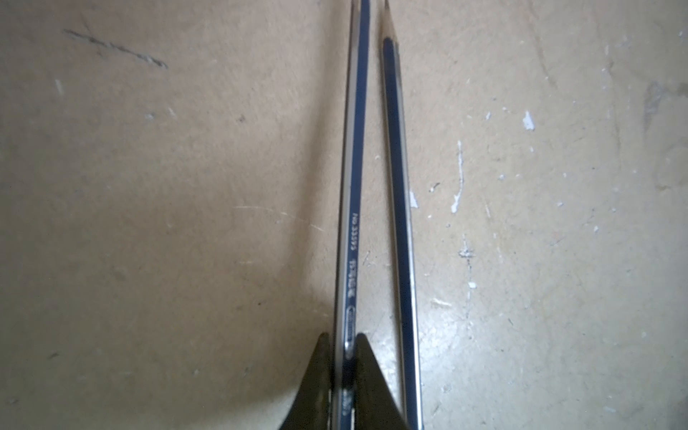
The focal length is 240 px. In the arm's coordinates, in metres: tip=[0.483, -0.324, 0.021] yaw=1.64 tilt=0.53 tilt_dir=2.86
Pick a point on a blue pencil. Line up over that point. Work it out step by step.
Blue pencil: at (357, 79)
Going straight down, the gripper lands at: (342, 349)
Error right in the picture ≈ 0.006 m
Error up in the picture ≈ 0.100 m
Picture right, in the arm's axes = (cos(yaw), sin(yaw)) = (cos(1.64), sin(1.64)) = (-0.069, 0.998)
Picture up, in the arm's axes = (-sin(yaw), cos(yaw)) = (-0.998, -0.069)
Move = error right × picture right + error up × picture up = 0.006 × (-0.069, 0.998) + 0.100 × (-0.998, -0.069) = (-0.100, -0.001) m
Goal = tip + move = (0.483, -0.324) + (-0.100, -0.001) = (0.383, -0.325) m
Distance to move = √((-0.100)² + (-0.001)²) = 0.100 m
Lined up to begin with (within 0.02 m)? 0.100 ≥ 0.02, so no
